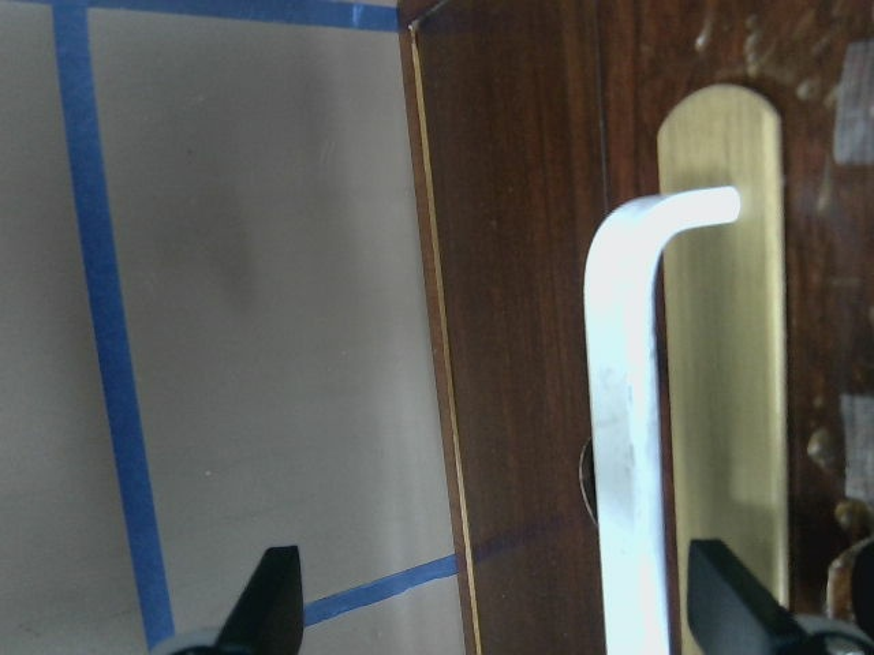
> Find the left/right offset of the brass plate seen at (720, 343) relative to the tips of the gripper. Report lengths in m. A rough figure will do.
Right: 0.05 m.
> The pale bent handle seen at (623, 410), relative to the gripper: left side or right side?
Right.
